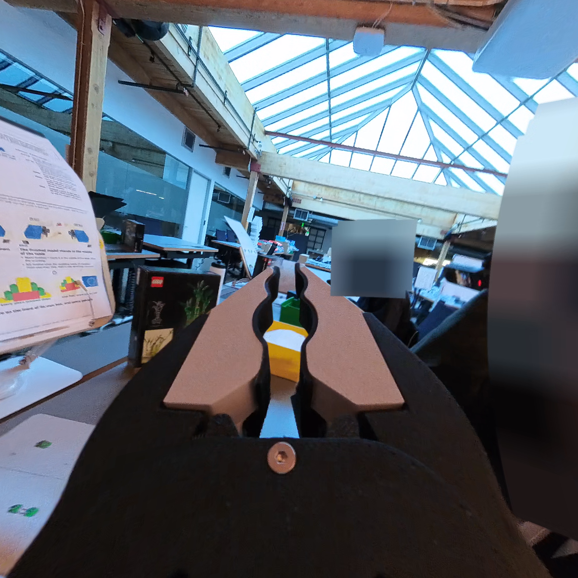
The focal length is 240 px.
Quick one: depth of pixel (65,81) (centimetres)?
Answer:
325.6
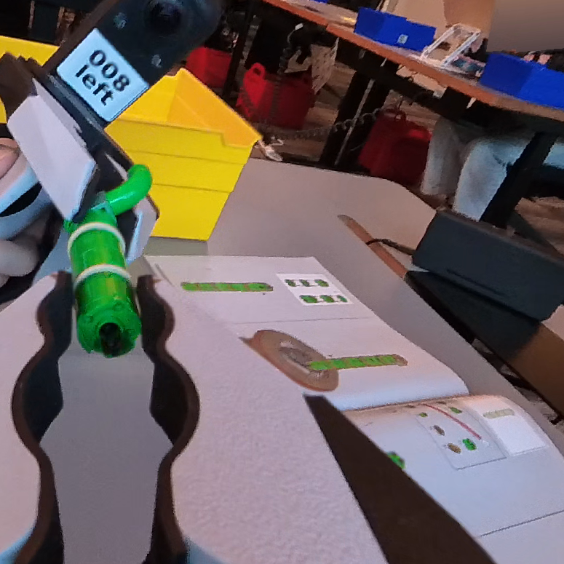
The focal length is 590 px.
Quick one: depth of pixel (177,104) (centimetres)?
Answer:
63.6
